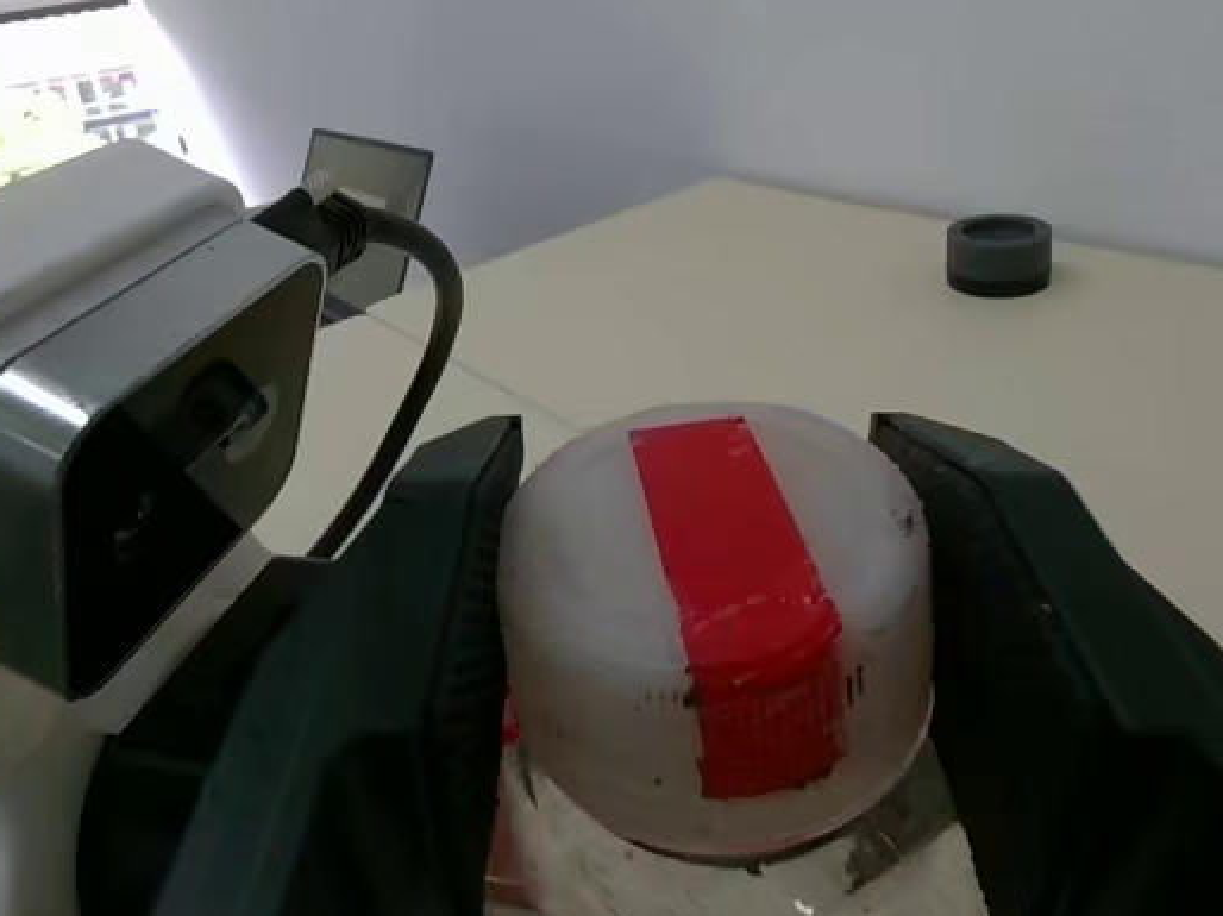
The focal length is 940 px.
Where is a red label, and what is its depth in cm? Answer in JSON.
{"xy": [760, 619], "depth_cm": 7.0}
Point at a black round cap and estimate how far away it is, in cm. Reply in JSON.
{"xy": [998, 251], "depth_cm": 55.8}
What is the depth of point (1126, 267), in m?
0.57
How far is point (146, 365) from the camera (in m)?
0.08
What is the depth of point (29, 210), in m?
0.09
